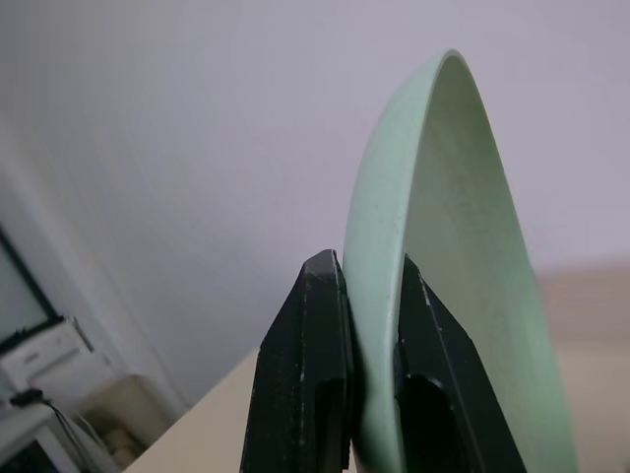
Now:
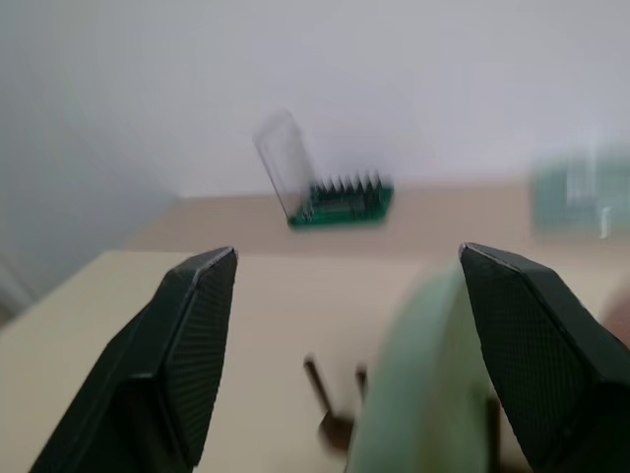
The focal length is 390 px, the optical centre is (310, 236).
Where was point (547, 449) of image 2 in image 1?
on the gripper
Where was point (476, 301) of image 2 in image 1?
on the gripper
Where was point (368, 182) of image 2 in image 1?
hidden
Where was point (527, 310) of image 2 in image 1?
on the gripper
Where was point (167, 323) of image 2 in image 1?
on the gripper
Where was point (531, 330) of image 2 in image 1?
on the gripper
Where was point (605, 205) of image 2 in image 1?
out of view
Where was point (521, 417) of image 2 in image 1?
on the gripper
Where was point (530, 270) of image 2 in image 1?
on the gripper
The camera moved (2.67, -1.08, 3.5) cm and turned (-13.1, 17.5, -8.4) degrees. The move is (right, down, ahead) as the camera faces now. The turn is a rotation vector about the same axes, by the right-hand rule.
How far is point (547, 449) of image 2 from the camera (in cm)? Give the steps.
Same point in image 1: it moves with the camera, so can't triangulate
Estimated depth ≈ 6.6 cm
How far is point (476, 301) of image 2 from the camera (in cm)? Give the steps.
Same point in image 1: it moves with the camera, so can't triangulate
Estimated depth ≈ 9.4 cm
